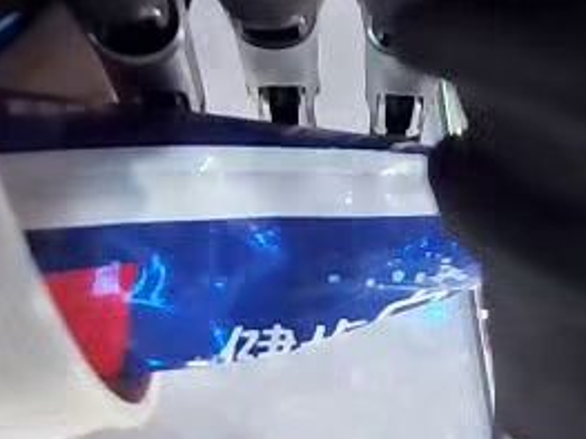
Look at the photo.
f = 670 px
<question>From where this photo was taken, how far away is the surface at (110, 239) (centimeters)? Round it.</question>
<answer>It's about 10 cm away.</answer>
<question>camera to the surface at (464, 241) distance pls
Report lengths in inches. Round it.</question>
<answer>3 in.</answer>
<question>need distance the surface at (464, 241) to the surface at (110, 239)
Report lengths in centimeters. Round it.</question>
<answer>About 5 cm.</answer>
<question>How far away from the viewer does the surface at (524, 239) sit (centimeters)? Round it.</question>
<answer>The surface at (524, 239) sits about 6 cm away.</answer>
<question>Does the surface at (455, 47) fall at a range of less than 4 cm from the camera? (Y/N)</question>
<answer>N.</answer>
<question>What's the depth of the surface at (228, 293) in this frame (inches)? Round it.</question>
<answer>About 4 in.</answer>
